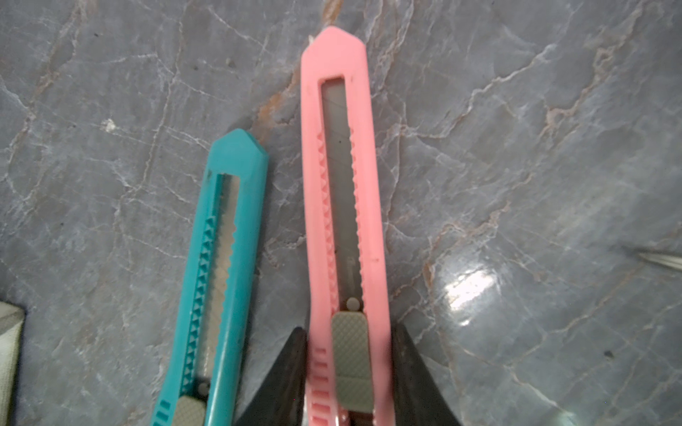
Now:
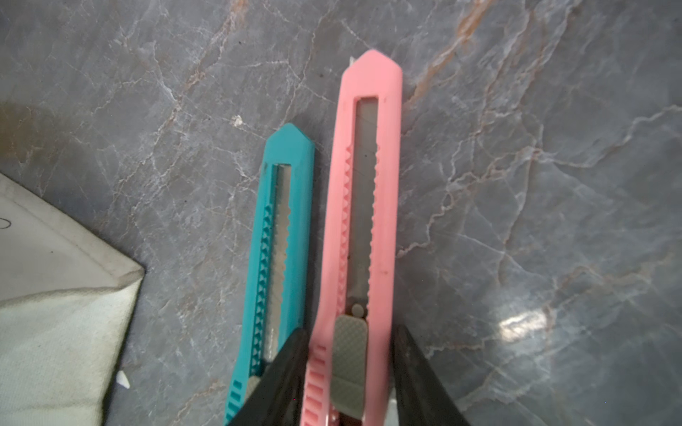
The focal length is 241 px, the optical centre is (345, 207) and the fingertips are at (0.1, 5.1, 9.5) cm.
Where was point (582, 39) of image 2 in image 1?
[427, 21]
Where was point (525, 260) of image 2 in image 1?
[406, 226]
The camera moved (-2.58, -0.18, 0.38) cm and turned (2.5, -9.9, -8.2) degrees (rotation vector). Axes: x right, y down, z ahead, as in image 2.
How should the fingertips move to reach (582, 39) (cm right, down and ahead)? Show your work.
Same point in image 1: (427, 21)
Lens distortion: small
With the camera's turn undone = (427, 21) rotated by (-2.5, 9.9, 8.2) degrees = (501, 39)
Disparity in x = 501 - 582 = -81 px
Pixels from centre = 501 - 345 = 156 px
Depth = (focal length × move right - pixels from centre × move ahead) / disparity = (241 × (-2.58) - 156 × 0.38) / (-81) = (-621.78 - 59.28) / (-81) = -681.06 / (-81) = 8.4 cm
Right of the camera ≈ 8.3 cm
Down from the camera ≈ -5.5 cm
From the fingertips = (right, down, depth) - fingertips = (8.3, -5.5, 8.4) - (0.1, 5.1, 9.5) = (8.2, -10.6, -1.1) cm
Between the fingers? no
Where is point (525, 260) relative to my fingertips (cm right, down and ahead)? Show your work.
Same point in image 1: (406, 226)
Lens distortion: small
With the camera's turn undone = (406, 226) rotated by (-2.5, 9.9, 8.2) degrees = (449, 250)
Disparity in x = 449 - 525 = -76 px
Pixels from centre = 449 - 345 = 104 px
Depth = (focal length × move right - pixels from centre × move ahead) / disparity = (241 × (-2.58) - 104 × 0.38) / (-76) = (-621.78 - 39.52) / (-76) = -661.3 / (-76) = 8.7 cm
Right of the camera = (x - centre x) × depth / focal length = (525 - 345) × 8.7 / 241 = 6.5 cm
Down from the camera = (y - centre y) × depth / focal length = (260 - 207) × 8.7 / 241 = 1.9 cm
From the fingertips = (right, down, depth) - fingertips = (6.5, 1.9, 8.7) - (0.1, 5.1, 9.5) = (6.4, -3.2, -0.8) cm
Between the fingers? no
